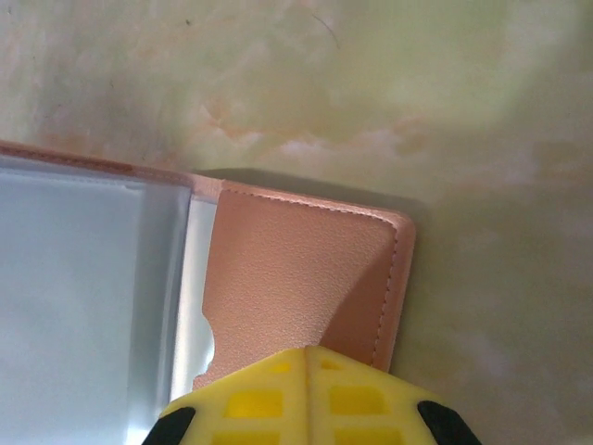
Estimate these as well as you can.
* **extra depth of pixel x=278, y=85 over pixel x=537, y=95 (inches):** 1.4
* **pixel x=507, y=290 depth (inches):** 2.9
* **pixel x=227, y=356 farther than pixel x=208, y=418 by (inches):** 1.9
